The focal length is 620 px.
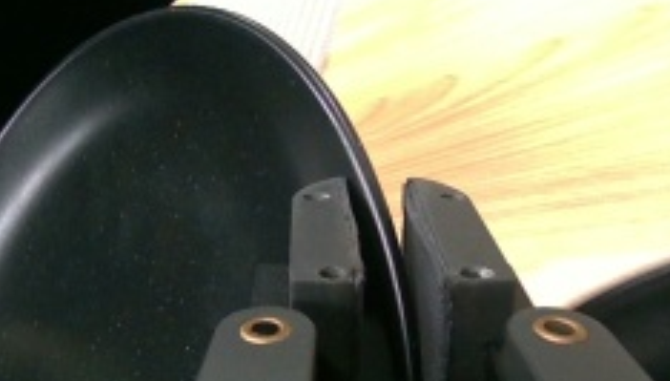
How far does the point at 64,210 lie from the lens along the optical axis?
7.88 inches

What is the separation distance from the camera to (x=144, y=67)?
0.183 metres

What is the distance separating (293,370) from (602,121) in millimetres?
186

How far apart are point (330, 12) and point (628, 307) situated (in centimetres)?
30.3

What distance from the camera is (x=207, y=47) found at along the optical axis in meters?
0.164

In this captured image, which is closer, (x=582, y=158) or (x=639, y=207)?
(x=639, y=207)

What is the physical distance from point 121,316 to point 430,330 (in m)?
0.120

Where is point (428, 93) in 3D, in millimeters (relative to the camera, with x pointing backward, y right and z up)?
(-289, 43, 45)

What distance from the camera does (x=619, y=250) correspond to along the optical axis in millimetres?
188

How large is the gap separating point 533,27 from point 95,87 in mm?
175

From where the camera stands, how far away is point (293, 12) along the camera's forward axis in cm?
43.6

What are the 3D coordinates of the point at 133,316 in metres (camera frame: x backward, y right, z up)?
(-0.172, -0.056, -0.035)

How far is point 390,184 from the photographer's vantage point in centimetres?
27.8

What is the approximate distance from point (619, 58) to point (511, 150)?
0.049 metres

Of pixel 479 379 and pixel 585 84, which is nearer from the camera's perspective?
pixel 479 379

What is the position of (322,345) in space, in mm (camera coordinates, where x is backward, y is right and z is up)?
(-75, -2, -19)

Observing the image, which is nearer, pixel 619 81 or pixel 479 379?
pixel 479 379

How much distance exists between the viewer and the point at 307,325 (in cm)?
6.8

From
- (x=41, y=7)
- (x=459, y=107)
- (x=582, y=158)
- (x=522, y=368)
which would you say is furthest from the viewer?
(x=41, y=7)

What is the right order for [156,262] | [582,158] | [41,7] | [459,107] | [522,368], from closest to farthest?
[522,368]
[156,262]
[582,158]
[459,107]
[41,7]

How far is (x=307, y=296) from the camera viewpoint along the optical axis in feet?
0.241

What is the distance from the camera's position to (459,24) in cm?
29.6
